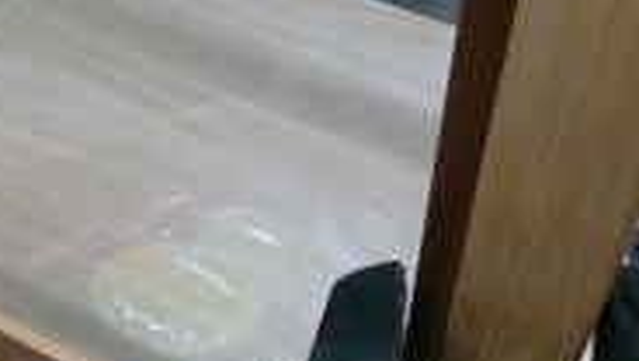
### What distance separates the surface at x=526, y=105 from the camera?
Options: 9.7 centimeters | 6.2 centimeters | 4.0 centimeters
6.2 centimeters

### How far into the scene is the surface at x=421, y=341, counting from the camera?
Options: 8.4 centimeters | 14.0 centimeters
8.4 centimeters

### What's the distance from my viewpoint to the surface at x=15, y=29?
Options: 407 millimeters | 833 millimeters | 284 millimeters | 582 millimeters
407 millimeters

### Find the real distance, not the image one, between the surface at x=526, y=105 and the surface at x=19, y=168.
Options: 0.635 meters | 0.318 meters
0.318 meters

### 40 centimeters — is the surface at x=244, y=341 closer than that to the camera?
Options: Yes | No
Yes

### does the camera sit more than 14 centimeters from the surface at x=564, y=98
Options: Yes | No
No

